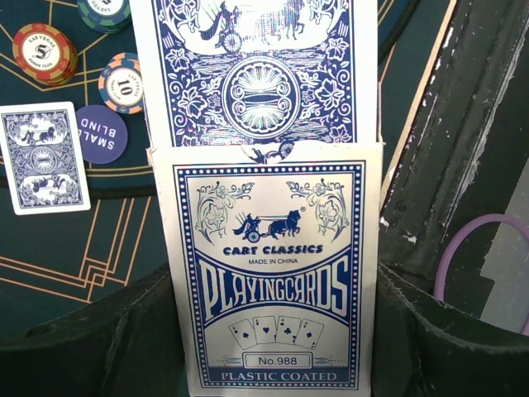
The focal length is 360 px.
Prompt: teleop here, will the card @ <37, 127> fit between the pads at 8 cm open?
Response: Yes.

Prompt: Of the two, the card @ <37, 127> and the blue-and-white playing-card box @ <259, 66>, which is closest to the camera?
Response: the blue-and-white playing-card box

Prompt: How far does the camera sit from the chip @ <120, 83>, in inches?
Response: The camera is 11 in from the chip @ <120, 83>.

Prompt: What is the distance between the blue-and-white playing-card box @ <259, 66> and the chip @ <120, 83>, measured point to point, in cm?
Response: Approximately 22 cm.

